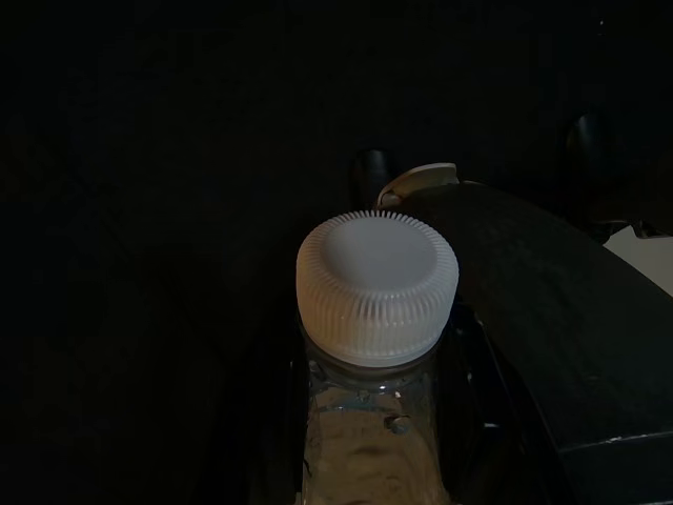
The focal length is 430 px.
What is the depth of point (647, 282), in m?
0.127
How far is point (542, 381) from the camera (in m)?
0.103
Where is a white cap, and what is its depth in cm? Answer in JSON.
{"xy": [376, 273], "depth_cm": 7.3}
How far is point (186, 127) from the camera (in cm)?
56.1
